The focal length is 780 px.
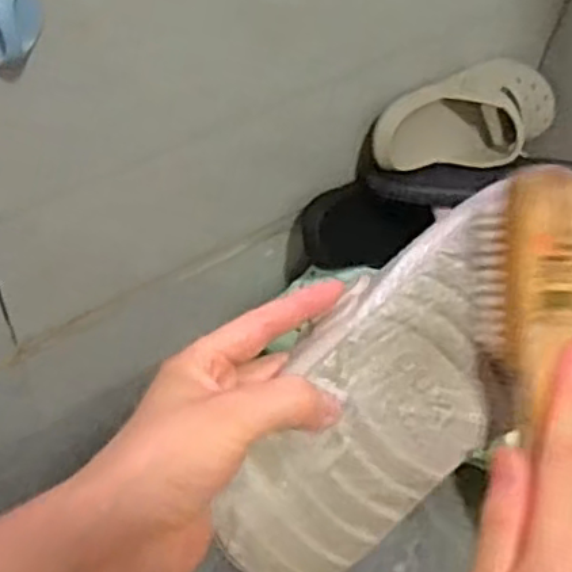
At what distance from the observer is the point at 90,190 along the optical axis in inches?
26.42

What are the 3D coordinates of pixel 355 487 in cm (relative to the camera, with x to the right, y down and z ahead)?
(2.8, 8.7, 36.3)

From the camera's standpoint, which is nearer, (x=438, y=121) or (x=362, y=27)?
(x=362, y=27)

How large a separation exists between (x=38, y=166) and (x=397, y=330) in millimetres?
372

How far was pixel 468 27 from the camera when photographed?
2.834 ft

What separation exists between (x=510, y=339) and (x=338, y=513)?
106mm

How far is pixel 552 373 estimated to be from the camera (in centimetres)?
34.8

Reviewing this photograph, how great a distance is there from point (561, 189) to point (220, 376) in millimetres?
167

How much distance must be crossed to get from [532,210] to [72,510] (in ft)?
0.727

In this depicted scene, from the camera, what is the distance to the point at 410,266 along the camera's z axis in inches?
14.47

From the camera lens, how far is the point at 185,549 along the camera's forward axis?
318 millimetres

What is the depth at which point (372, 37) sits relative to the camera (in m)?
0.776

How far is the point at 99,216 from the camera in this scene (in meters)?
0.701

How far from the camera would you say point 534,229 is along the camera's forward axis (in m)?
0.341

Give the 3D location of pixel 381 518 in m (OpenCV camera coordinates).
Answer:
(0.040, 0.101, 0.370)

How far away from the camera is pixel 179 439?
0.316 meters

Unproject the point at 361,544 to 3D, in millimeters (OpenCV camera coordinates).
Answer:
(30, 113, 368)

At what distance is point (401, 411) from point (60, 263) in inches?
17.29

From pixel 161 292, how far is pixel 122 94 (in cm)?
28.0
